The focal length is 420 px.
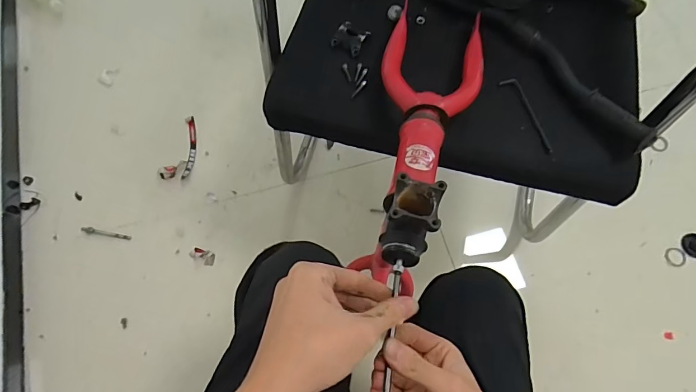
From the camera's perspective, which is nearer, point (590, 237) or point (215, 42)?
point (590, 237)

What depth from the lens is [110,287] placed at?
88.9 centimetres

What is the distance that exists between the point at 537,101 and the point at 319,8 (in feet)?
1.036

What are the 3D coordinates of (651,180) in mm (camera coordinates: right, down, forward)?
(709, -37, 971)

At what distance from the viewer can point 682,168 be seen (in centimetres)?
97.3

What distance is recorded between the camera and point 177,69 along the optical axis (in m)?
1.082

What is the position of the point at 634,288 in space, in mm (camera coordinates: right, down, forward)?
(618, 198, 896)

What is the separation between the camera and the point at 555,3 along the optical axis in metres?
0.583

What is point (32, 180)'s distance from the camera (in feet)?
3.162

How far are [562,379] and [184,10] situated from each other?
1297 mm

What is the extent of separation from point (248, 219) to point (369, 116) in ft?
1.695

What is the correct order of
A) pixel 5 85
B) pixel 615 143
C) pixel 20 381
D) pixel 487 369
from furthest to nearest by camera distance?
pixel 5 85 → pixel 20 381 → pixel 615 143 → pixel 487 369

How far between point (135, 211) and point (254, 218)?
278mm

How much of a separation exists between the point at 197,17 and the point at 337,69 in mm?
782

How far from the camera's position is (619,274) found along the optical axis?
90.2 cm

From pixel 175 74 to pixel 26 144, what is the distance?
39.4 cm

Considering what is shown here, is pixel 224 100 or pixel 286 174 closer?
pixel 286 174

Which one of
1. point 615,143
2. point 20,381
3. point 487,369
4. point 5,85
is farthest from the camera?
point 5,85

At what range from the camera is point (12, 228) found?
911 millimetres

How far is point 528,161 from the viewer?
1.679ft

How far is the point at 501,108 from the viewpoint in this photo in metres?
0.518

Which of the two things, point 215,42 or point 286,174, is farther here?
point 215,42

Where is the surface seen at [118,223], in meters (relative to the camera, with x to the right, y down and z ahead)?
(-0.527, 0.064, 0.954)
